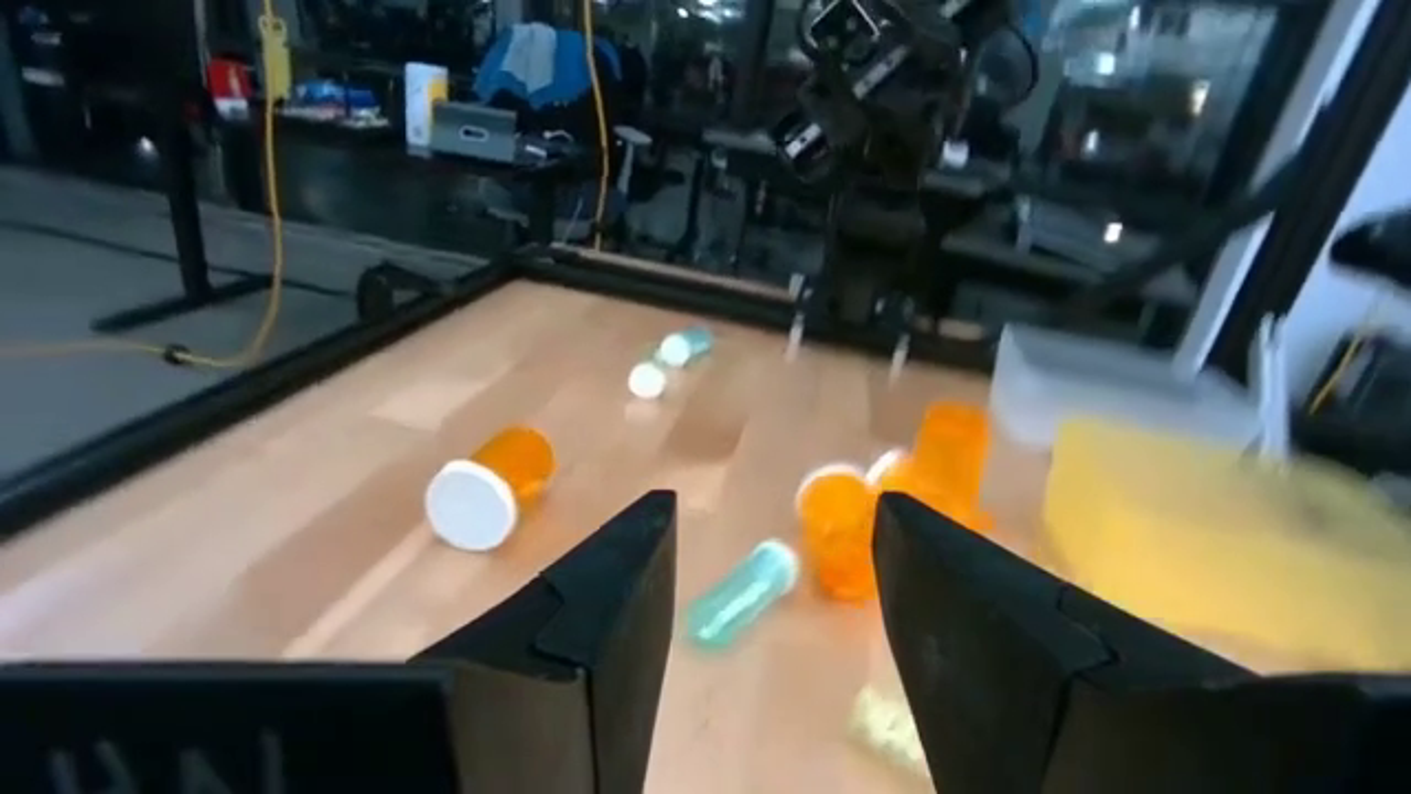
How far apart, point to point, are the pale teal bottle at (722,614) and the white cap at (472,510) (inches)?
As the crow flies, the pale teal bottle at (722,614) to the white cap at (472,510) is 5.2 inches.
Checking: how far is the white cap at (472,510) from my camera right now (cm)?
Looking through the camera, the white cap at (472,510) is about 35.2 centimeters away.
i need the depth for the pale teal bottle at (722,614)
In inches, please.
The depth of the pale teal bottle at (722,614) is 12.7 inches.
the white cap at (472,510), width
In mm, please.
For the white cap at (472,510), the width is 47 millimeters.
